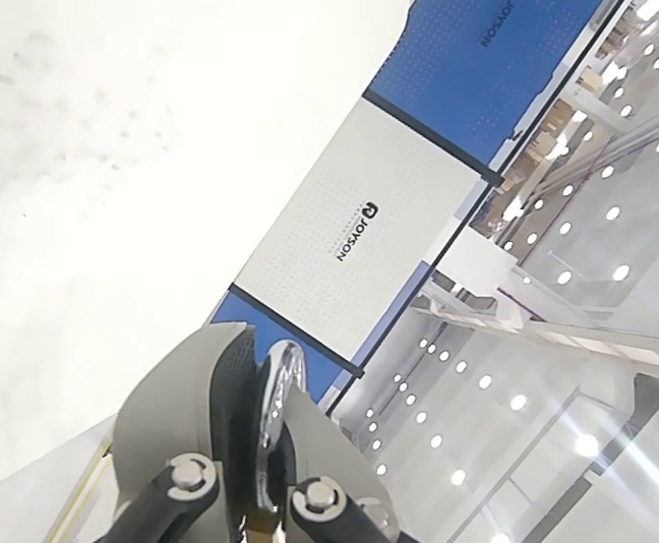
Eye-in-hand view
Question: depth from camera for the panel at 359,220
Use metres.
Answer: 3.29 metres

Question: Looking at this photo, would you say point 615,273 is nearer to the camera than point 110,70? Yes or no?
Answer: no

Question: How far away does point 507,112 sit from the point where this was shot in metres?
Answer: 3.21 metres

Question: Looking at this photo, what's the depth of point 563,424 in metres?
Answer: 8.54 metres

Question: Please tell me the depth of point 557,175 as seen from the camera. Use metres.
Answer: 11.19 metres

